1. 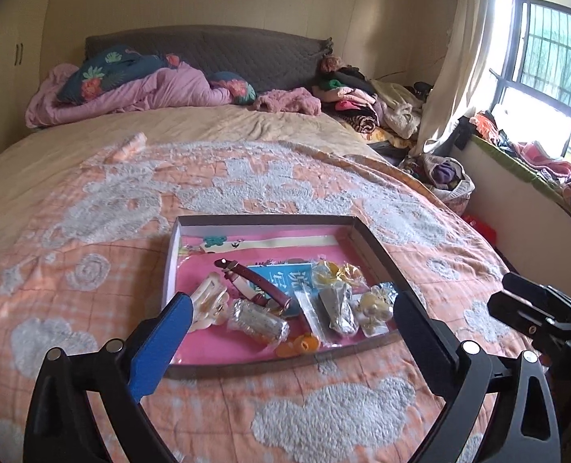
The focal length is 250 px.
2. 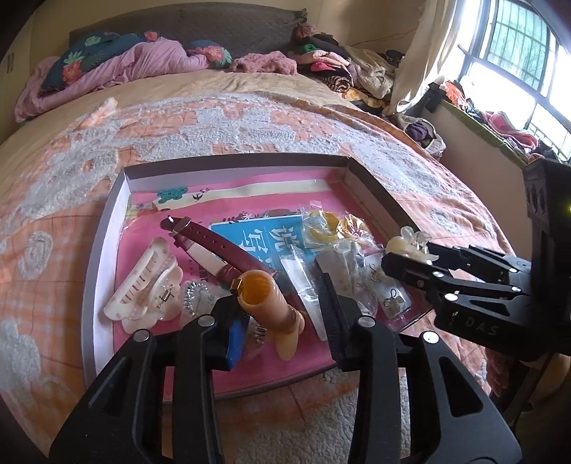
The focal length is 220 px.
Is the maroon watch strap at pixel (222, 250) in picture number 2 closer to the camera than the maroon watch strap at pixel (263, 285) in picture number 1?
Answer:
yes
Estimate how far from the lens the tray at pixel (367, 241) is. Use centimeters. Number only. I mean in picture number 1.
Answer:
39.6
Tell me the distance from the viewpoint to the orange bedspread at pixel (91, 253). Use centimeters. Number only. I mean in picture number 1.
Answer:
28.0
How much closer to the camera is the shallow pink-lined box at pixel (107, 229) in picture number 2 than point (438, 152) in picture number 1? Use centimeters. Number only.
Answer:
141.6
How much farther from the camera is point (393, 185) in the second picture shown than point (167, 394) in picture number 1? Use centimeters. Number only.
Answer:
16.2
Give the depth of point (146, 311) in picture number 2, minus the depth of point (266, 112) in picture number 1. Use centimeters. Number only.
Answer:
-115.5
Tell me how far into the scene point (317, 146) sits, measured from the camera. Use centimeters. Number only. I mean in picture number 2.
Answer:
39.3
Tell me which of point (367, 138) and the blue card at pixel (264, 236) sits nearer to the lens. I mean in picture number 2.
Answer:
blue card at pixel (264, 236)
